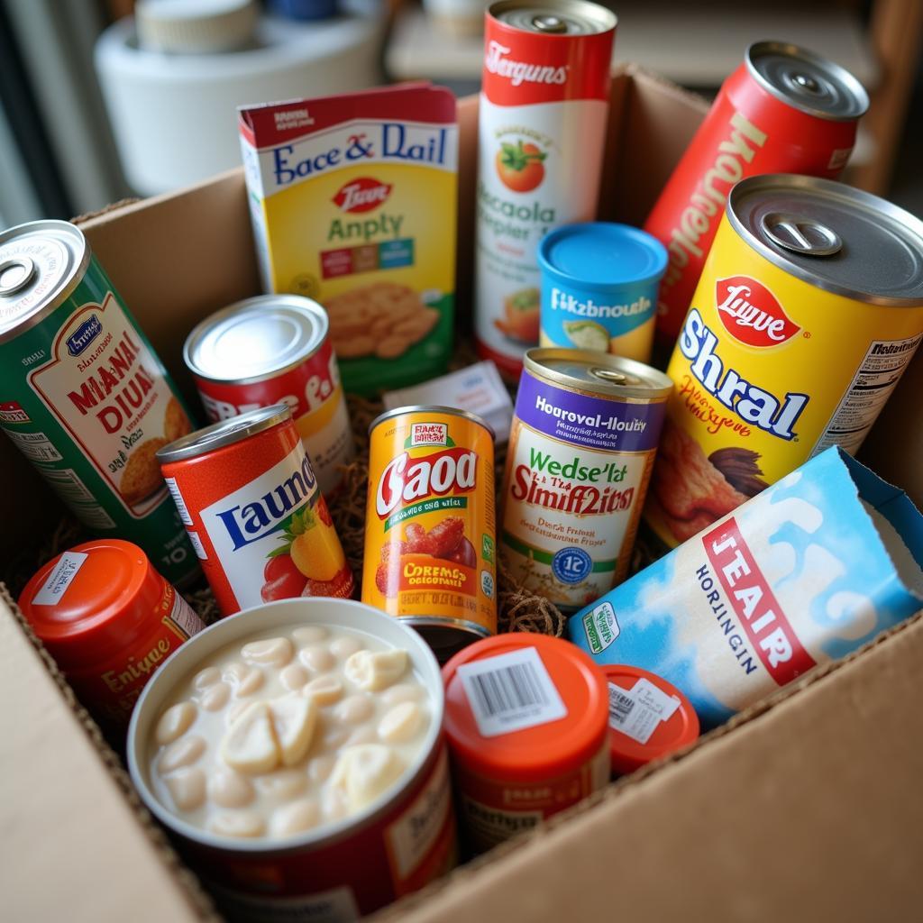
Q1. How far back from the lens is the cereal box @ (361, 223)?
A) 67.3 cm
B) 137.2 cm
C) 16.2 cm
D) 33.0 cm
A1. A

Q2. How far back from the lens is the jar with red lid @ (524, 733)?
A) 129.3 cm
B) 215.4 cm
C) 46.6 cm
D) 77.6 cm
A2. C

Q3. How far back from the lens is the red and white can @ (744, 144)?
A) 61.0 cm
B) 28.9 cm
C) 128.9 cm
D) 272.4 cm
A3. A

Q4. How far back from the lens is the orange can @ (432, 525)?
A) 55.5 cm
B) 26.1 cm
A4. A

